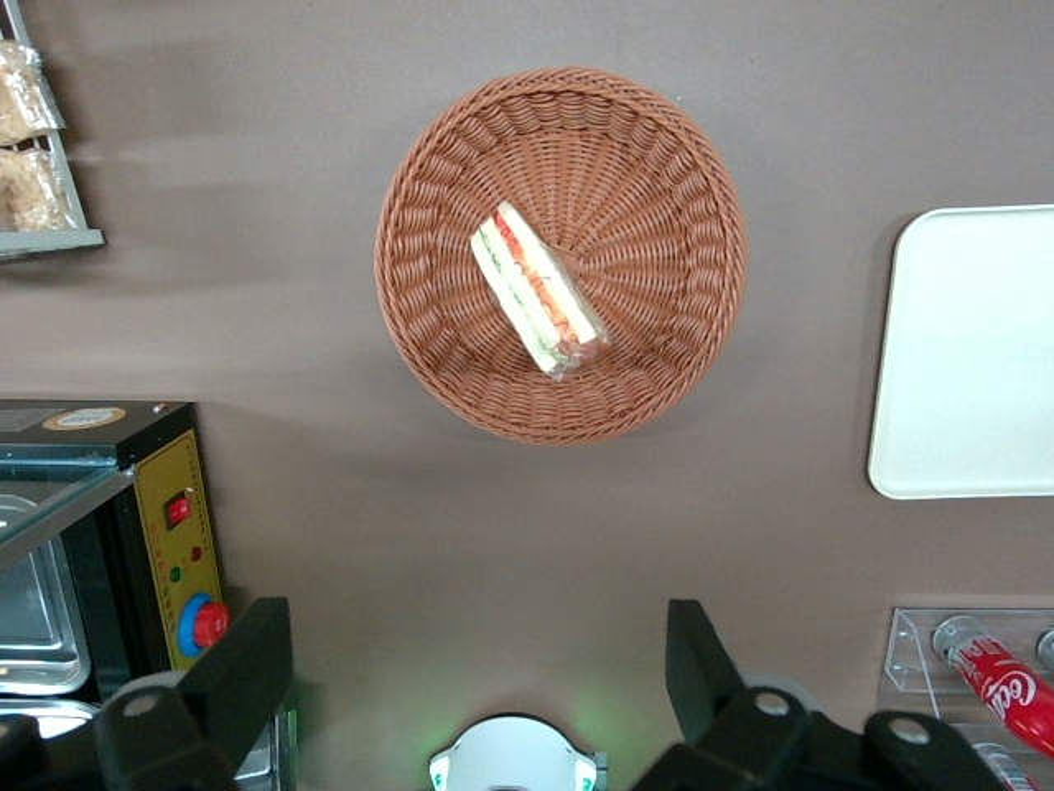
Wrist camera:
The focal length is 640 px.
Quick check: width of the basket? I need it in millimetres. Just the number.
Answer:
290
